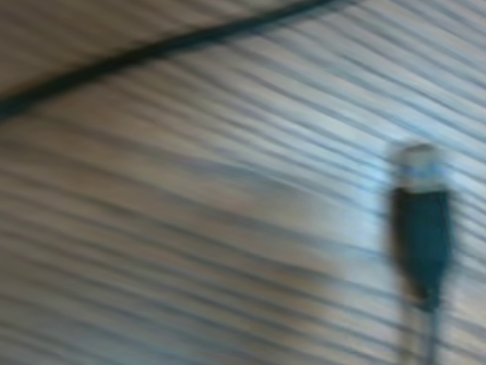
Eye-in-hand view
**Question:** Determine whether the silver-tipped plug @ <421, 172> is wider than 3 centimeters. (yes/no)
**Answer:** No

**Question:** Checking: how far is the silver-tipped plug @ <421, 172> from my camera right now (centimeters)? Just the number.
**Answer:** 14.6

